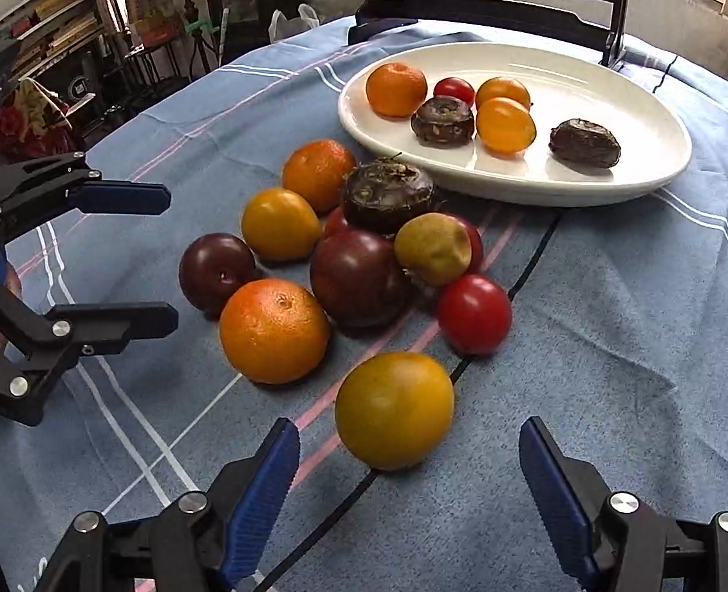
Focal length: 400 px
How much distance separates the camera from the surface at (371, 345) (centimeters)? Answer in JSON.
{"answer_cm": 16.3}

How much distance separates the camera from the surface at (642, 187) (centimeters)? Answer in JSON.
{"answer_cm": 15.8}

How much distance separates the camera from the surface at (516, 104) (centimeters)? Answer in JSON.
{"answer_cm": 20.9}

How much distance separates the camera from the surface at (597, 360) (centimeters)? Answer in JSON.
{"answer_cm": 13.9}

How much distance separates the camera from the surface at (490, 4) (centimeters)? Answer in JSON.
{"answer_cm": 38.7}

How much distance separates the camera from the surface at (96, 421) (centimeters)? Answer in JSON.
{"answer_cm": 15.6}

